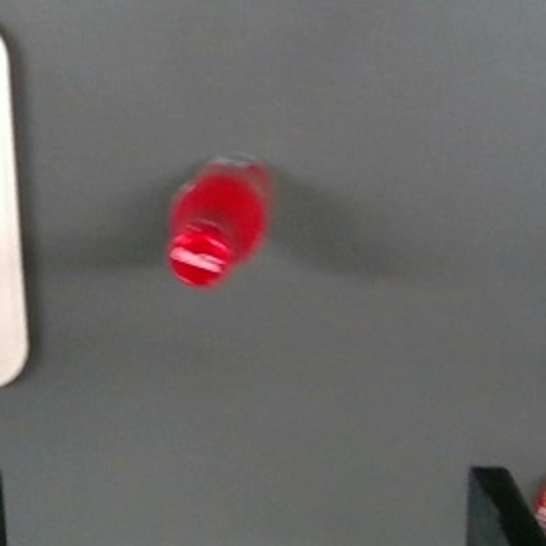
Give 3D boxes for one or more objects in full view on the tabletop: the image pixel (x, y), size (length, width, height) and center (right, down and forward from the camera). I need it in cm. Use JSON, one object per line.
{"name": "red bottle", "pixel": [217, 219], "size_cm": [4.9, 4.3, 17.4], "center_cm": [-2.6, -4.1, 45.6]}

